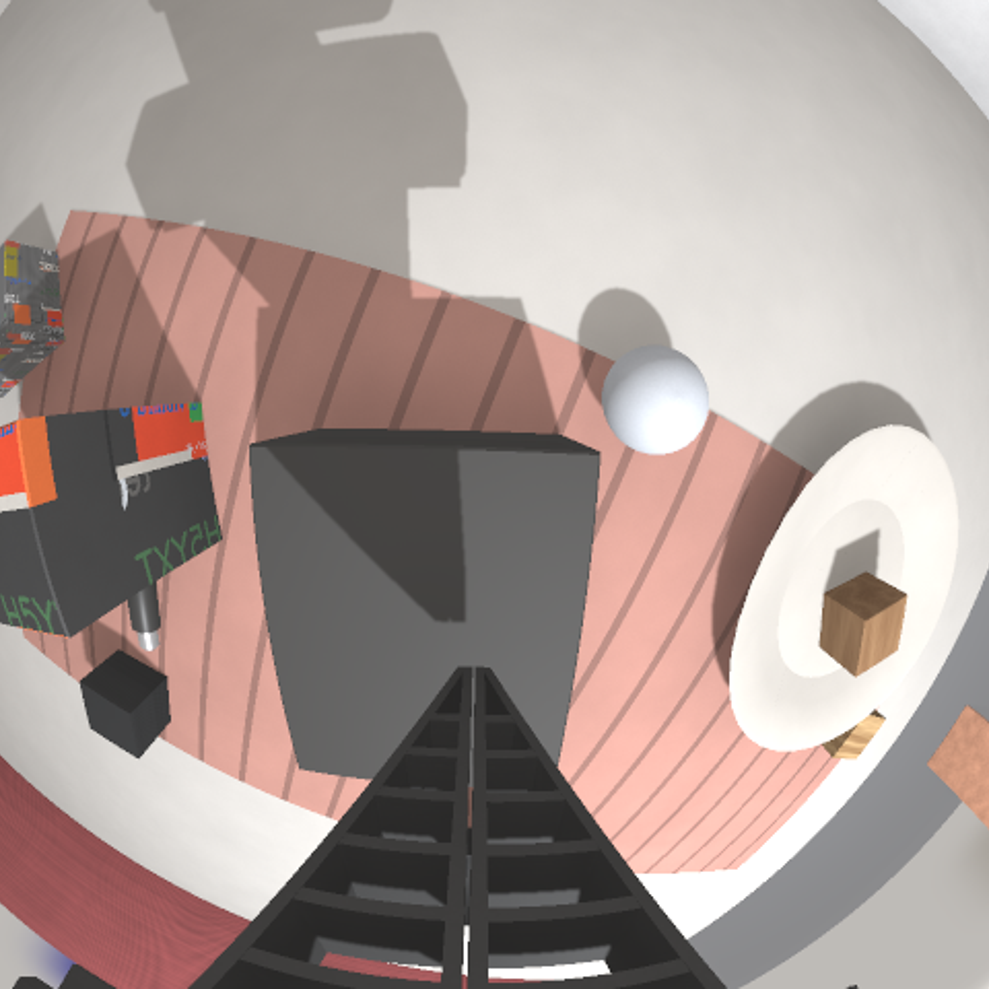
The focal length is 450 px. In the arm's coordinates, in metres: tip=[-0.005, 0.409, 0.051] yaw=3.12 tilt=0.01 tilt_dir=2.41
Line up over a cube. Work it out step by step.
Cube: at (126, 703)
Where the gripper would land: (474, 647)
Error right in the picture: about -0.182 m
Error up in the picture: about -0.078 m
Picture right, in the arm's axes = (cos(yaw), sin(yaw)) = (cos(3.12), sin(3.12)) = (-1.000, 0.022)
Picture up, in the arm's axes = (-sin(yaw), cos(yaw)) = (-0.022, -1.000)
Move = error right * picture right + error up * picture up = -0.182 * (-1.000, 0.022) + (-0.078) * (-0.022, -1.000) = (0.184, 0.074) m
Goal = tip + move = (-0.005, 0.409) + (0.184, 0.074) = (0.179, 0.483) m
Length of the move = sqrt(0.184^2 + 0.074^2) = 0.198 m
Lined up before the move (within 0.02 m)? 0.198 >= 0.02, so no
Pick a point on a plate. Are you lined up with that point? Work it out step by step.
Plate: at (825, 547)
Where the gripper would land: (474, 647)
Error right in the picture: about 0.180 m
Error up in the picture: about 0.011 m
Picture right, in the arm's axes = (cos(yaw), sin(yaw)) = (cos(3.12), sin(3.12)) = (-1.000, 0.022)
Picture up, in the arm's axes = (-sin(yaw), cos(yaw)) = (-0.022, -1.000)
Move = error right * picture right + error up * picture up = 0.180 * (-1.000, 0.022) + 0.011 * (-0.022, -1.000) = (-0.180, -0.007) m
Goal = tip + move = (-0.005, 0.409) + (-0.180, -0.007) = (-0.185, 0.402) m
Length of the move = sqrt((-0.180)^2 + (-0.007)^2) = 0.180 m
Lined up (within 0.02 m)? 0.180 >= 0.02, so no
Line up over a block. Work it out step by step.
Block: at (862, 623)
Where the gripper would land: (474, 647)
Error right in the picture: about 0.187 m
Error up in the picture: about -0.017 m, ignoring height (the point only appears above the landing spot because of the viewpoint)
Picture right, in the arm's axes = (cos(yaw), sin(yaw)) = (cos(3.12), sin(3.12)) = (-1.000, 0.022)
Picture up, in the arm's axes = (-sin(yaw), cos(yaw)) = (-0.022, -1.000)
Move = error right * picture right + error up * picture up = 0.187 * (-1.000, 0.022) + (-0.017) * (-0.022, -1.000) = (-0.187, 0.021) m
Goal = tip + move = (-0.005, 0.409) + (-0.187, 0.021) = (-0.192, 0.430) m
Length of the move = sqrt((-0.187)^2 + 0.021^2) = 0.188 m
Lined up before the move (within 0.02 m)? 0.188 >= 0.02, so no
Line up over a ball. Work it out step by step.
Ball: at (656, 400)
Where the gripper would land: (474, 647)
Error right in the picture: about 0.056 m
Error up in the picture: about 0.073 m
Picture right, in the arm's axes = (cos(yaw), sin(yaw)) = (cos(3.12), sin(3.12)) = (-1.000, 0.022)
Picture up, in the arm's axes = (-sin(yaw), cos(yaw)) = (-0.022, -1.000)
Move = error right * picture right + error up * picture up = 0.056 * (-1.000, 0.022) + 0.073 * (-0.022, -1.000) = (-0.058, -0.072) m
Goal = tip + move = (-0.005, 0.409) + (-0.058, -0.072) = (-0.063, 0.337) m
Length of the move = sqrt((-0.058)^2 + (-0.072)^2) = 0.092 m
Lined up before the move (within 0.02 m)? 0.092 >= 0.02, so no
